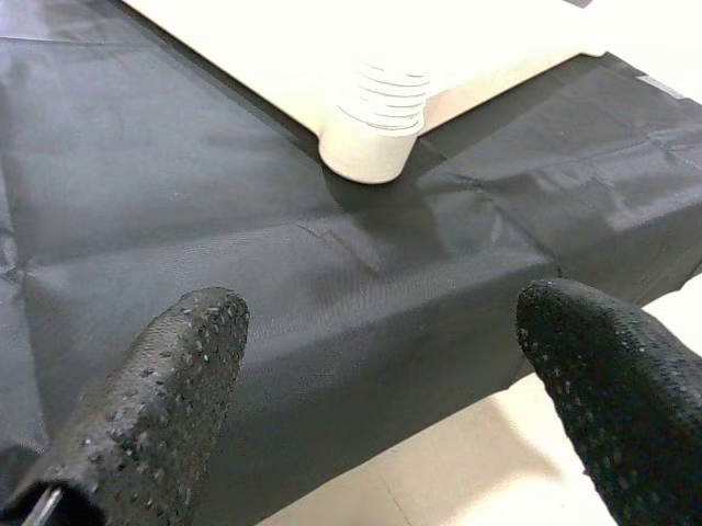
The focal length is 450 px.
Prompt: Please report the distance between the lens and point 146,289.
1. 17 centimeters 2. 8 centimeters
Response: 1

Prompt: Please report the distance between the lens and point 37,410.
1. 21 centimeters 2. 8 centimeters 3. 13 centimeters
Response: 3

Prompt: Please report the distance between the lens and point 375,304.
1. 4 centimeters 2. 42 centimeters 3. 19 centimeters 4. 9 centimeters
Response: 3

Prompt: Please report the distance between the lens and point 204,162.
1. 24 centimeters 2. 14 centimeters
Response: 1

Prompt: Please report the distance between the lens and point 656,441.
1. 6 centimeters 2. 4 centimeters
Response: 1

